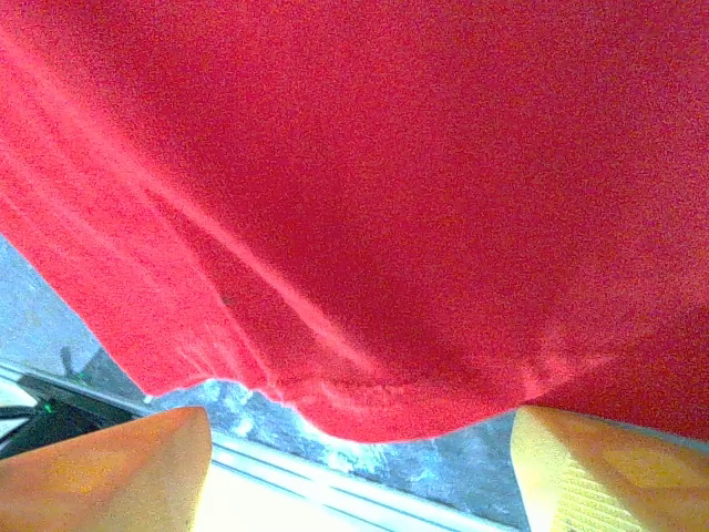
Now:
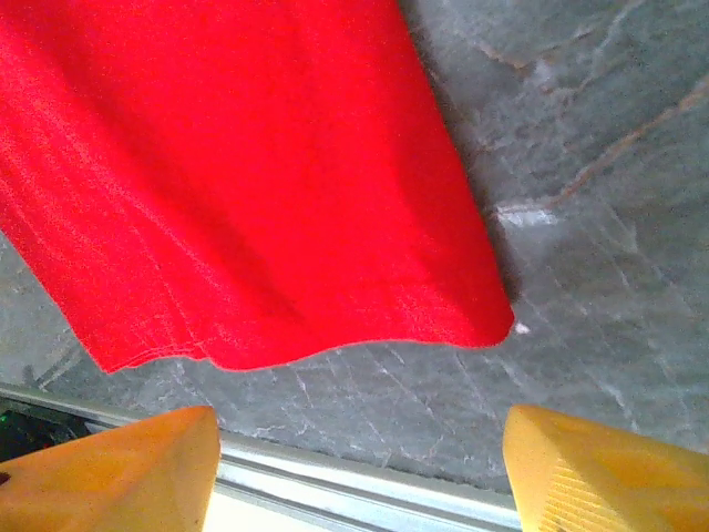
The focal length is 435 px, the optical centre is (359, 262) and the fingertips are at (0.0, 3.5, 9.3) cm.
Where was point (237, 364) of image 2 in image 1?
[353, 433]
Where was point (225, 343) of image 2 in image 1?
[336, 408]
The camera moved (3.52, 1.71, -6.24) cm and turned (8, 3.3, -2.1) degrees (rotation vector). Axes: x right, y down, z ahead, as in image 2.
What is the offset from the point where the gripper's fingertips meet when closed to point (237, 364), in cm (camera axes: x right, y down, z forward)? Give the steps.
Match in image 1: (353, 433)
Lens distortion: small
With the camera's turn undone = (353, 433) rotated by (-8, -3.3, 2.1) degrees = (319, 508)
Disparity in y = 508 - 364 = 144 px
Pixels from centre = 508 - 262 = 246 px
Depth = (focal length × move down - pixels from centre × move ahead) / disparity = (435 × 1.71 - 246 × (-6.24)) / 144 = (743.85 - (-1535.04)) / 144 = 2278.89 / 144 = 15.8 cm
Right of the camera = (x - centre x) × depth / focal length = (237 - 359) × 15.8 / 435 = -4.4 cm
Down from the camera = (y - centre y) × depth / focal length = (364 - 262) × 15.8 / 435 = 3.7 cm
From the fingertips = (right, down, depth) - fingertips = (-4.4, 3.7, 15.8) - (0.0, 3.5, 9.3) = (-4.4, 0.2, 6.5) cm
Between the fingers? no
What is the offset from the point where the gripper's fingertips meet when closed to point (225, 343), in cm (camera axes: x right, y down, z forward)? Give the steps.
Match in image 1: (336, 408)
Lens distortion: small
With the camera's turn undone = (336, 408) rotated by (-8, -3.3, 2.1) degrees = (302, 479)
Disparity in y = 479 - 343 = 136 px
Pixels from centre = 479 - 262 = 217 px
Depth = (focal length × move down - pixels from centre × move ahead) / disparity = (435 × 1.71 - 217 × (-6.24)) / 136 = (743.85 - (-1354.08)) / 136 = 2097.93 / 136 = 15.4 cm
Right of the camera = (x - centre x) × depth / focal length = (225 - 359) × 15.4 / 435 = -4.7 cm
Down from the camera = (y - centre y) × depth / focal length = (343 - 262) × 15.4 / 435 = 2.9 cm
From the fingertips = (right, down, depth) - fingertips = (-4.7, 2.9, 15.4) - (0.0, 3.5, 9.3) = (-4.7, -0.6, 6.1) cm
Between the fingers? no
